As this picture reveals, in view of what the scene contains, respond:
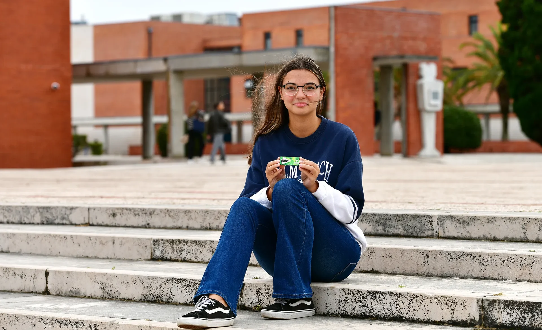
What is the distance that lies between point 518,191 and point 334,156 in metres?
4.46

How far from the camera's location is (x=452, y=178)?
10250 millimetres

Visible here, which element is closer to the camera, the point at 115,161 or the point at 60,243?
the point at 60,243

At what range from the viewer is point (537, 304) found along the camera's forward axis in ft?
10.6

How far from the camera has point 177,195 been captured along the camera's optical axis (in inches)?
287

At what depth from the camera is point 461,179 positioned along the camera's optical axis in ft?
33.3

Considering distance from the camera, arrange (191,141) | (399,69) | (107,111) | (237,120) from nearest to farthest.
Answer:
(191,141), (399,69), (237,120), (107,111)

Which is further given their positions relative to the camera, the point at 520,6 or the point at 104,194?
the point at 520,6

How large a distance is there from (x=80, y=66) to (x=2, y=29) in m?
6.85

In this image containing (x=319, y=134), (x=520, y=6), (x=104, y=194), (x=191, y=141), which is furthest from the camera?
(x=520, y=6)

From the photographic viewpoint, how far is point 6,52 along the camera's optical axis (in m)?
15.8

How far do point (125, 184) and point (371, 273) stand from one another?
19.7ft

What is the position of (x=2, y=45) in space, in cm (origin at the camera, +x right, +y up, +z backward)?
(-629, 279, -1573)

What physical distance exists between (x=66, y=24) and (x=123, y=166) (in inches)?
154

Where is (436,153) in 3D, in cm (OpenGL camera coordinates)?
(509, 36, -2062)

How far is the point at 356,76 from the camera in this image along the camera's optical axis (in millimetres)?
19688

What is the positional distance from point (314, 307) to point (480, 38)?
3077 cm

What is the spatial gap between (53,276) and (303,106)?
83.4 inches

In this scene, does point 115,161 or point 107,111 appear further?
point 107,111

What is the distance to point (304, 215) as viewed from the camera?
3404mm

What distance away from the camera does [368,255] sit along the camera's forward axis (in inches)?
168

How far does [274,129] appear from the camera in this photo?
3.85 meters

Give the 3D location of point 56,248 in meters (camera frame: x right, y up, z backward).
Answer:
(-1.66, -0.64, -5.20)
